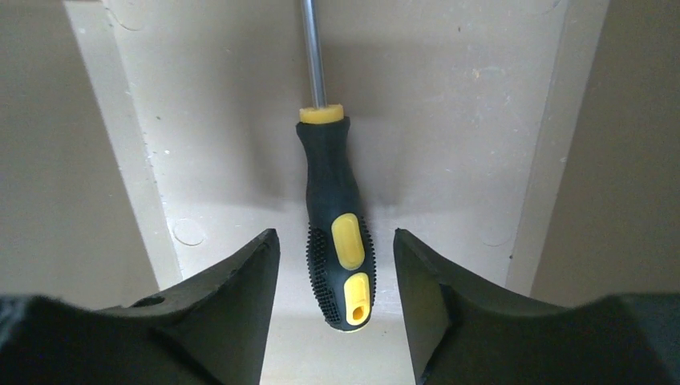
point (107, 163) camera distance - 14cm.
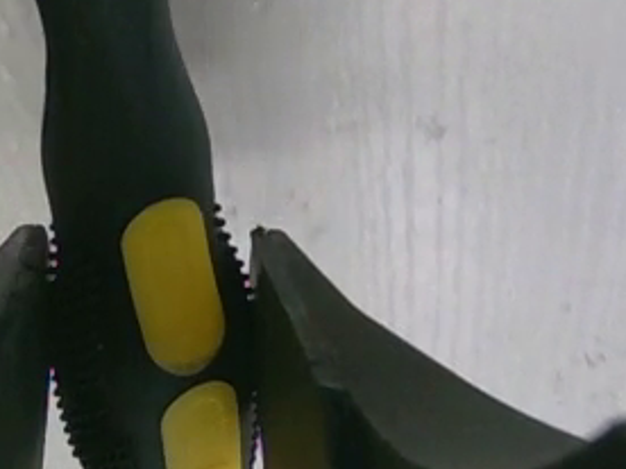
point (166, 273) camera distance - 12cm.
